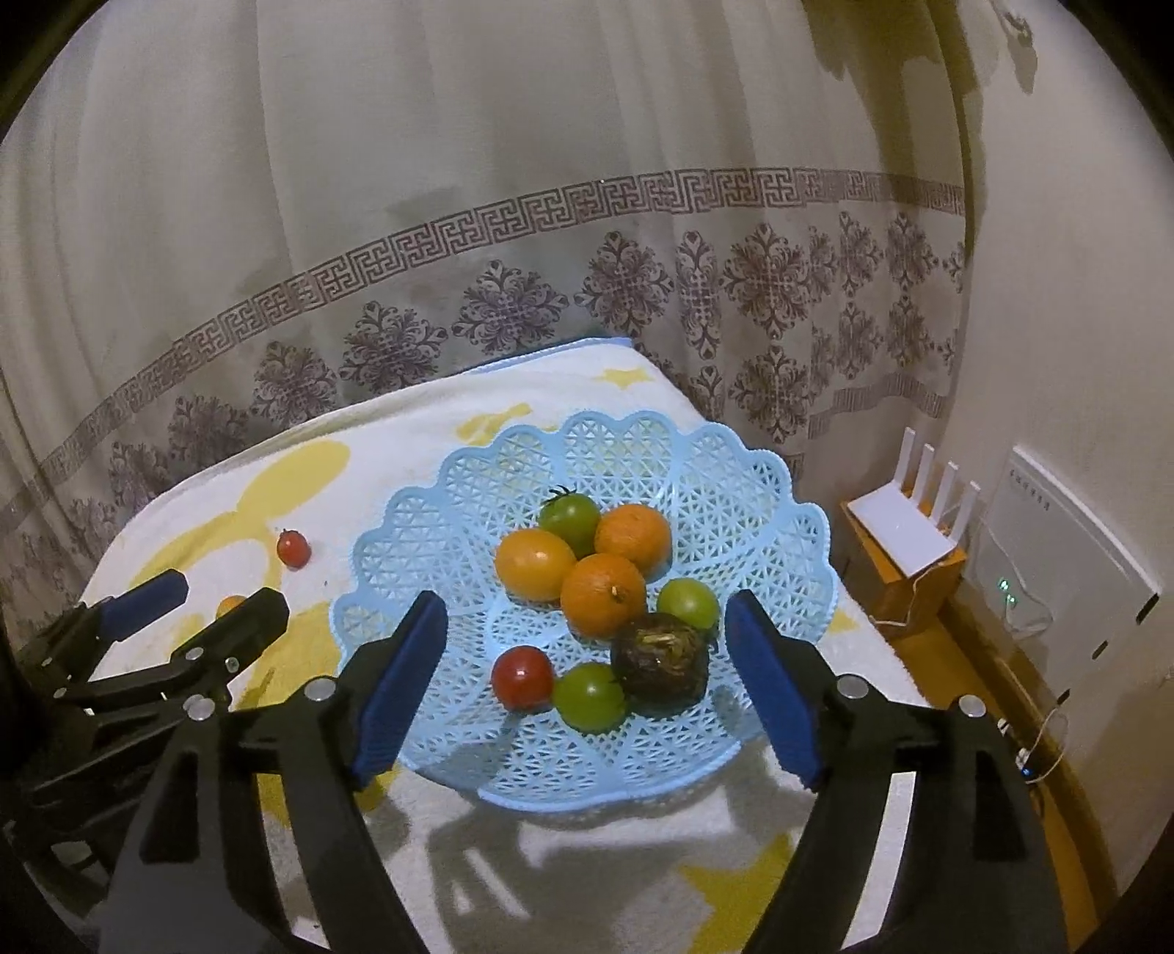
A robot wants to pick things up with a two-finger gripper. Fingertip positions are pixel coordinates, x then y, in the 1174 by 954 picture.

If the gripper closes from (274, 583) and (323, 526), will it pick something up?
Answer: Yes

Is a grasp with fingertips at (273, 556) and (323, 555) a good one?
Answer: Yes

